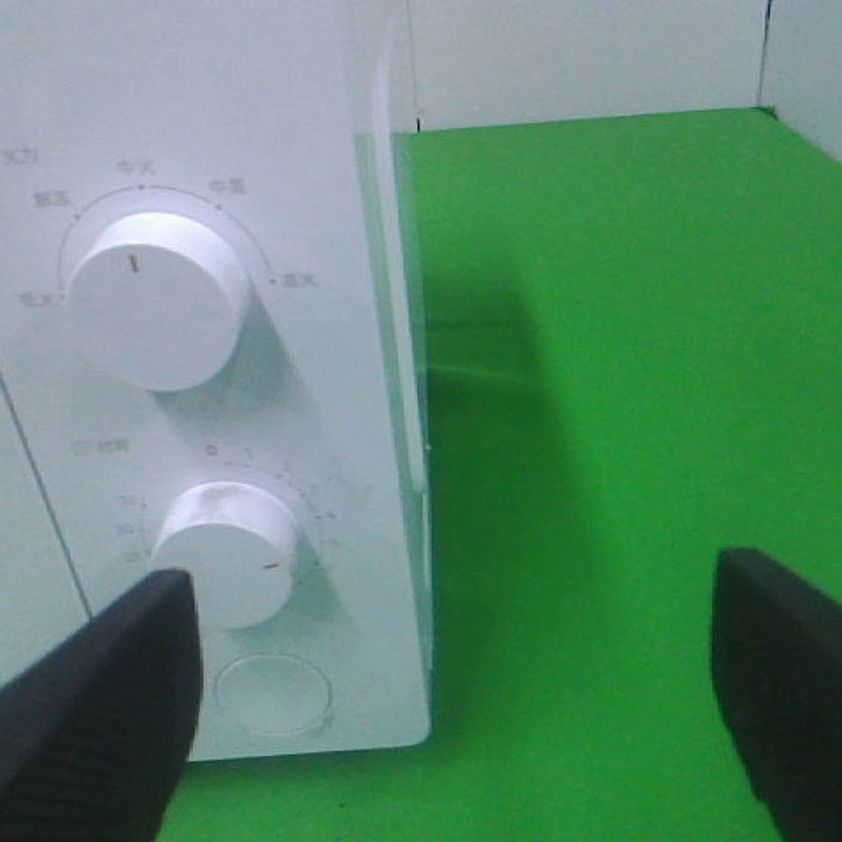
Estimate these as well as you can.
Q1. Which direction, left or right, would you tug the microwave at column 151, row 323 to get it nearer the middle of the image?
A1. Right.

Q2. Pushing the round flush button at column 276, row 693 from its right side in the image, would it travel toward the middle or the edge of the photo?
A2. The edge.

